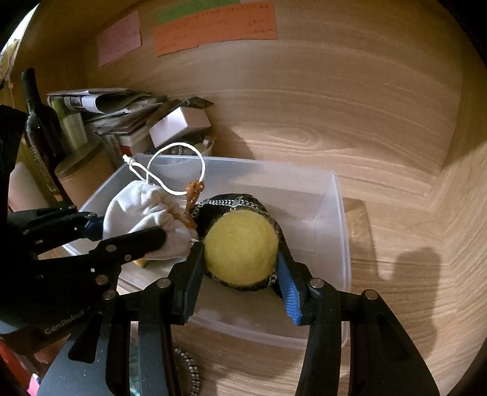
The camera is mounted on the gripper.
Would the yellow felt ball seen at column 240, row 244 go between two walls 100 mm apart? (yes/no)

yes

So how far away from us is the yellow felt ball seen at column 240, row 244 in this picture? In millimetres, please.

103 mm

